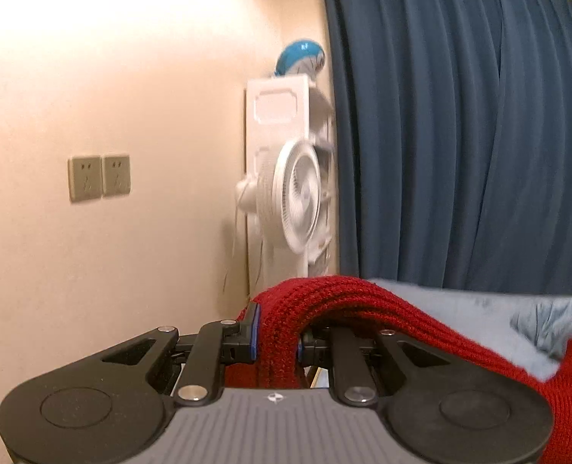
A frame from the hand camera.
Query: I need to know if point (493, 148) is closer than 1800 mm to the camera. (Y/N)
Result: Y
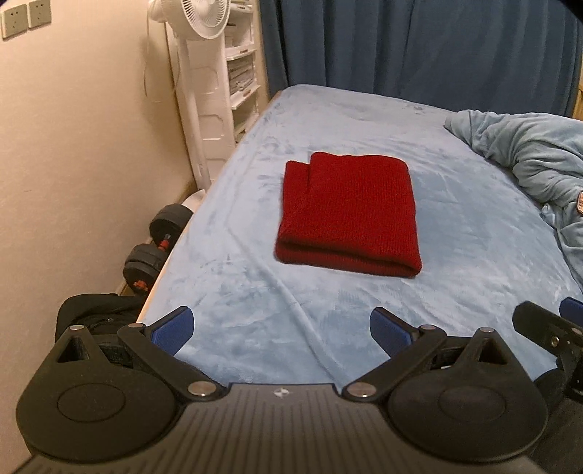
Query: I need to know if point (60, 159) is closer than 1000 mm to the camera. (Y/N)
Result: Y
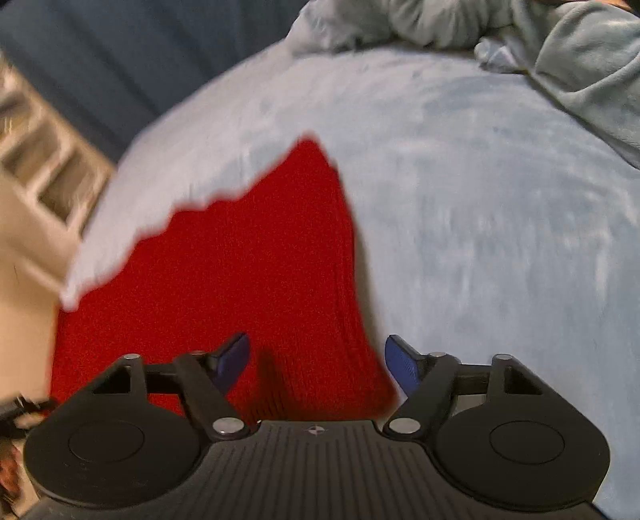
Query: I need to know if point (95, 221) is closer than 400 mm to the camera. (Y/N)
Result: N
